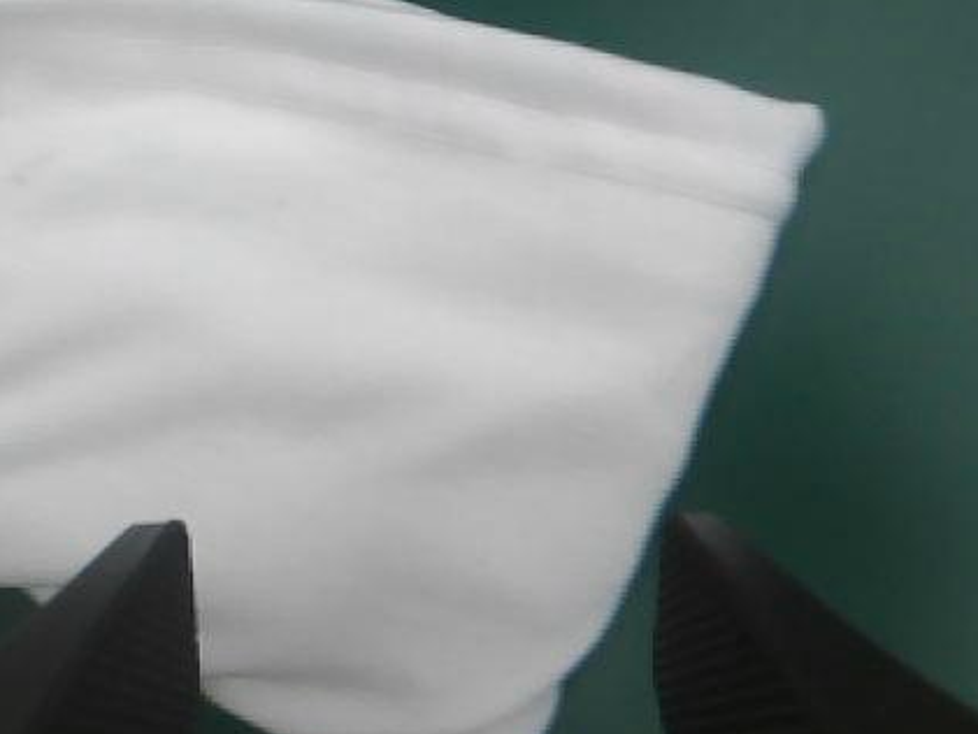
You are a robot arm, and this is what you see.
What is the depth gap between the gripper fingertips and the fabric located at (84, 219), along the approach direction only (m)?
0.115 meters
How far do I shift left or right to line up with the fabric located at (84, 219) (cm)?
6.4 centimeters to the left
